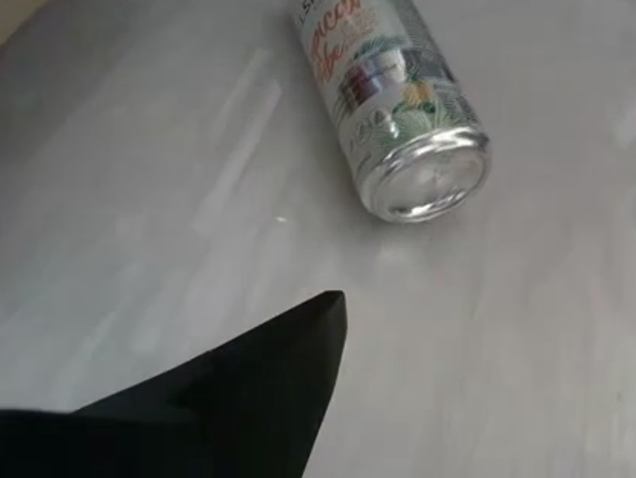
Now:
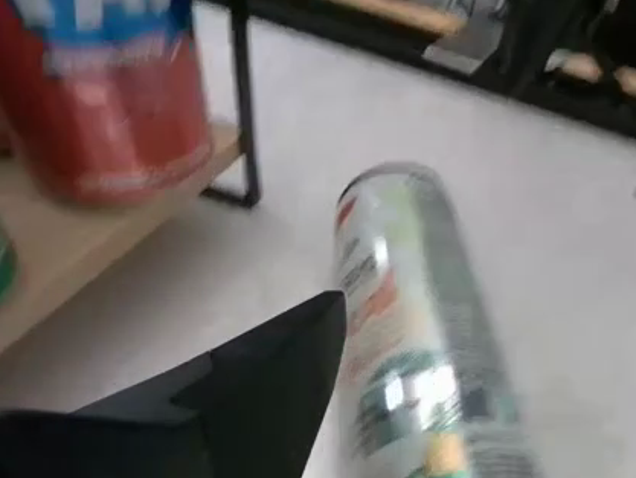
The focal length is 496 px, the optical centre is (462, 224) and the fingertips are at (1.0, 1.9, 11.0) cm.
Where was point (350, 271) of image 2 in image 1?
out of view
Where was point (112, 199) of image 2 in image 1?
out of view
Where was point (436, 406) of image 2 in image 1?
[409, 67]
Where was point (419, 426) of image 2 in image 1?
[399, 79]
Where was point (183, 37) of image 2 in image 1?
out of view
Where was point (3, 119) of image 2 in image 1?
out of view
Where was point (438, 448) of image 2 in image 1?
[414, 89]
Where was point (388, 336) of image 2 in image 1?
[360, 29]
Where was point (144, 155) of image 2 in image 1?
out of view
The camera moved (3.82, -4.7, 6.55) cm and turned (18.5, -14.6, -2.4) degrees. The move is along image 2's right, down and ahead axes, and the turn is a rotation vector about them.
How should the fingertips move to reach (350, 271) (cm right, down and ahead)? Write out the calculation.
In image 1: out of view, so can't triangulate
Estimated depth ~ 18.4 cm
Right of the camera = (x - centre x) * depth / focal length = (350 - 462) * 18.4 / 496 = -4.2 cm
Down from the camera = (y - centre y) * depth / focal length = (271 - 224) * 18.4 / 496 = 1.7 cm
Offset = (right, down, depth) - fingertips = (-4.2, 1.7, 18.4) - (1.0, 1.9, 11.0) = (-5.2, -0.2, 7.4) cm
If I closed now, would that point be between the fingertips? no
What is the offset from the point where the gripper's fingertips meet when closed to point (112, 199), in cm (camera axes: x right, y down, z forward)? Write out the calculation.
In image 1: out of view, so can't triangulate
Estimated depth ~ 17.8 cm
Right of the camera = (x - centre x) * depth / focal length = (112 - 462) * 17.8 / 496 = -12.6 cm
Down from the camera = (y - centre y) * depth / focal length = (199 - 224) * 17.8 / 496 = -0.9 cm
Offset = (right, down, depth) - fingertips = (-12.6, -0.9, 17.8) - (1.0, 1.9, 11.0) = (-13.6, -2.8, 6.8) cm
If I closed now, would that point be between the fingertips? no
